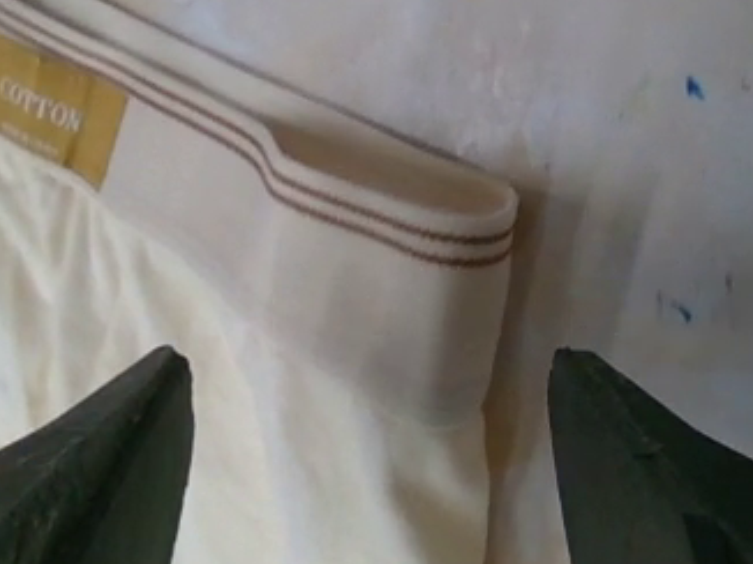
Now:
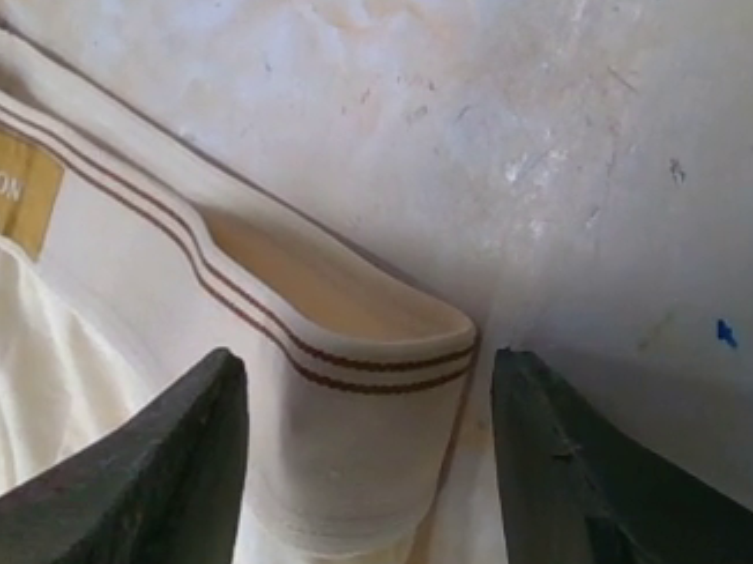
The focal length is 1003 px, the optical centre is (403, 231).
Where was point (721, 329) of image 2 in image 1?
[690, 85]
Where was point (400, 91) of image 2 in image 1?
out of view
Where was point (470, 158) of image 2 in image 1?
out of view
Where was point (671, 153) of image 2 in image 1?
out of view
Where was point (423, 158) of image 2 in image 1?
out of view
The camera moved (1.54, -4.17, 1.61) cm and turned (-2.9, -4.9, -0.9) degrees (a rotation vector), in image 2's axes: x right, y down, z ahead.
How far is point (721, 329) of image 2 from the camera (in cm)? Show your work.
In image 1: (690, 85)
Lens distortion: small
Without the rotation = (690, 85) rotated by (2.9, 4.9, 0.9) degrees = (791, 33)
Parallax in y = 33 − 329 = -296 px
Pixels from centre = 33 − 231 = -198 px
Depth = (focal length × move down − pixels from centre × move ahead) ÷ parallax = (1003 × (-4.17) − (-198) × 1.61) ÷ (-296) = (-4182.51 − (-318.78)) ÷ (-296) = -3863.73 ÷ (-296) = 13.1 cm
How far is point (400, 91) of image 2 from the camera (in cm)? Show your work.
In image 1: out of view, so can't triangulate
Estimated depth ≈ 16.1 cm
